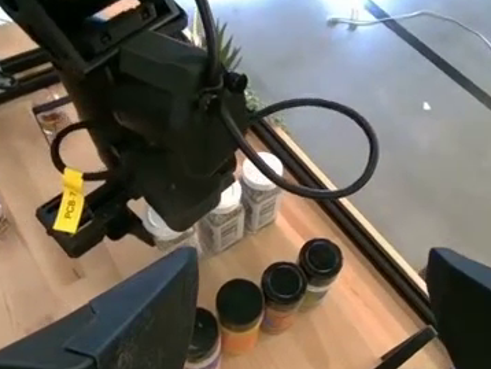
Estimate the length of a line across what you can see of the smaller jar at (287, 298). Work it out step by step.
Real span: about 3.6 cm
Opposite edges: (264, 298), (302, 298)
Span in the image = 302 - 264 = 38 px
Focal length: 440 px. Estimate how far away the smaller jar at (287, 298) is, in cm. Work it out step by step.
Depth = focal length * real span / span in the image = 440 * 3.6 / 38 = 41.7 cm
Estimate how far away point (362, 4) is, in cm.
234.3
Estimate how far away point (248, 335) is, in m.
0.429
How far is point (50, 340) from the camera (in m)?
0.061
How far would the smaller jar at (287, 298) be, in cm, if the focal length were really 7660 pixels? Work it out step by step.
Depth = focal length * real span / span in the image = 7660 * 3.6 / 38 = 725.7 cm
